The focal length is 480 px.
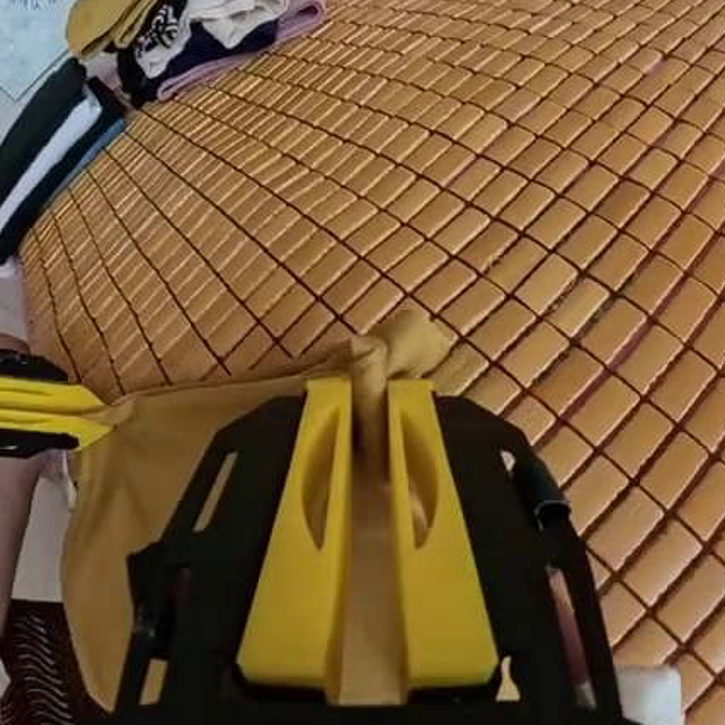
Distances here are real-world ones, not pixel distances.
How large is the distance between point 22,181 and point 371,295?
24.24 inches

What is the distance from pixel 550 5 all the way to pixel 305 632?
20.93 inches

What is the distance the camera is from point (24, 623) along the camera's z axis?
40.1 centimetres

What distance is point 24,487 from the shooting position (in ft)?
1.388

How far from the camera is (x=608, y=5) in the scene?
1.145ft

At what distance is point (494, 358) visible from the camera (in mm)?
248

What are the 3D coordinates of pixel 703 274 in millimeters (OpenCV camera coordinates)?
(188, -50, 223)

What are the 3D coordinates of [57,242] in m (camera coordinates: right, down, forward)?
(-0.387, -0.154, 0.528)

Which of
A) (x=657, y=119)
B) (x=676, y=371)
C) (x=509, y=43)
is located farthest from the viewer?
(x=509, y=43)

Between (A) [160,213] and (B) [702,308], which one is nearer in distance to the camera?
(B) [702,308]

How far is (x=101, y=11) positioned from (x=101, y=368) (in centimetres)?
44.9

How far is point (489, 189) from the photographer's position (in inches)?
11.72

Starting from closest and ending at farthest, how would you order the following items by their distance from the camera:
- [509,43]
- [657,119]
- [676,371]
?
[676,371] < [657,119] < [509,43]

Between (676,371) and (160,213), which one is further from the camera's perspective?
(160,213)

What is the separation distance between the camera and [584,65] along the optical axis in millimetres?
319

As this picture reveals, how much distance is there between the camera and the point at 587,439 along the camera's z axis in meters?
0.214

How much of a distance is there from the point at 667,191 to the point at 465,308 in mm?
151

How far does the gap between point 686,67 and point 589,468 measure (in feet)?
1.090

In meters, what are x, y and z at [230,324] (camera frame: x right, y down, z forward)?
(-0.092, -0.027, 0.328)

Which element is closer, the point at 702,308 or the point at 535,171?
the point at 702,308

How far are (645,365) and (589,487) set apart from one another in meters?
0.069

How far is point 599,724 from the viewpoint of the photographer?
0.043 m

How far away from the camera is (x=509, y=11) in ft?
1.277
